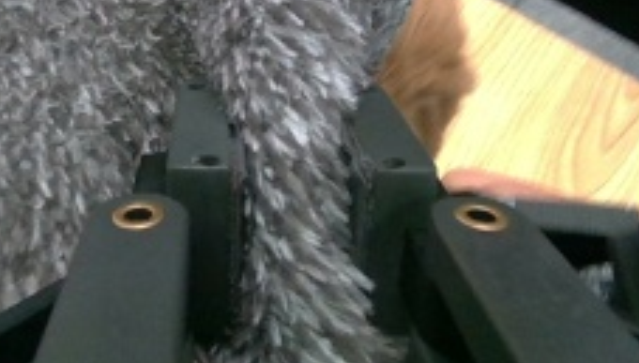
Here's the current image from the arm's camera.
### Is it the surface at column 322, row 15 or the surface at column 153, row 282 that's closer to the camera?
The surface at column 153, row 282.

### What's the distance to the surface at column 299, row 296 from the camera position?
8.6 centimeters.

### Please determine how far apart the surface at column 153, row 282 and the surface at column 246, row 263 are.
2.6 centimeters.

